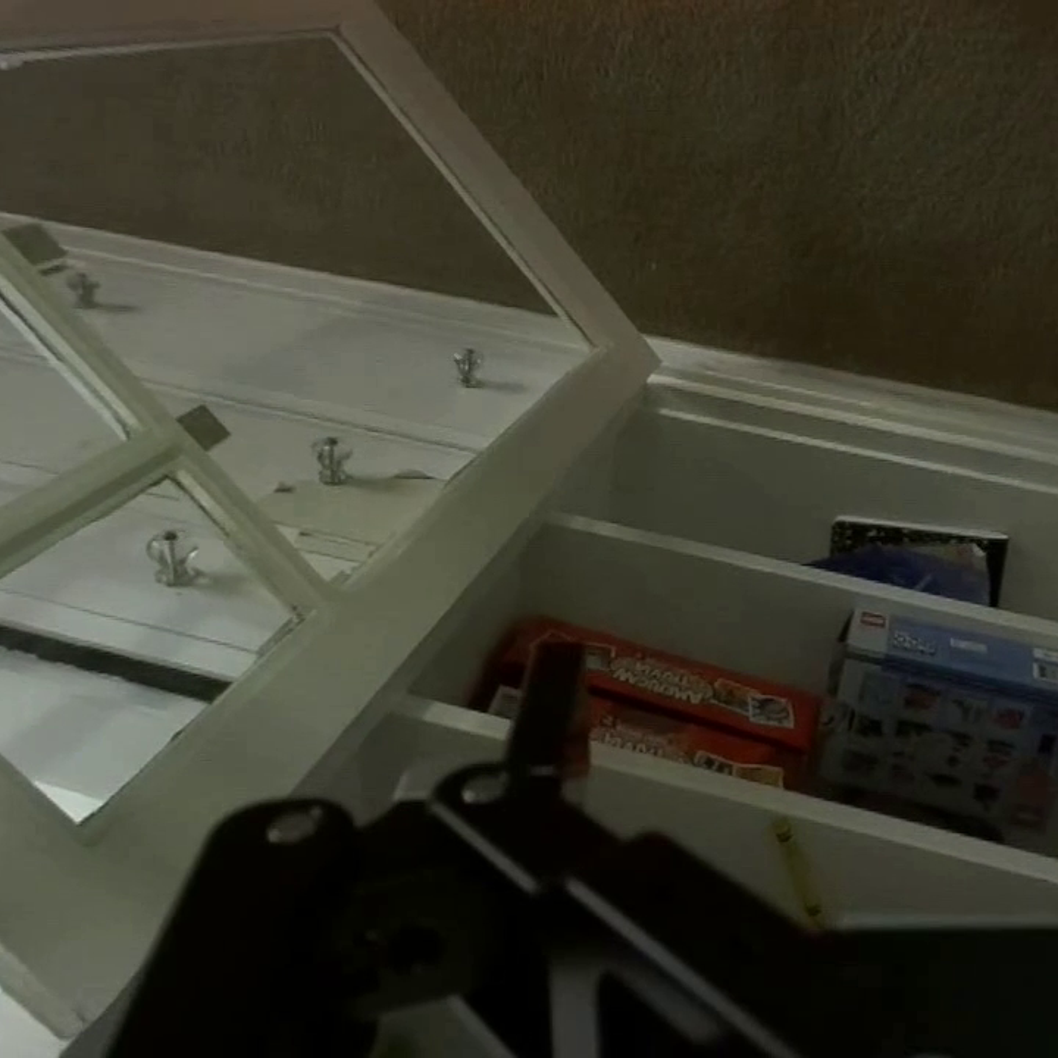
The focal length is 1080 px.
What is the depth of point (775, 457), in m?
1.209
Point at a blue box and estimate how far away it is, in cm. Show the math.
Position in the image: (954, 725)
Endpoints: (933, 808), (978, 632)
Size in the image = sqrt((978 - 933)^2 + (808 - 632)^2) = 182 px
True size: about 15.5 cm
Distance = focal length * true size / size in the image = 1080 * 15.5 / 182 = 92.0 cm
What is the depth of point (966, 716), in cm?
85.9
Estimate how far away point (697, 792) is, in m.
0.662
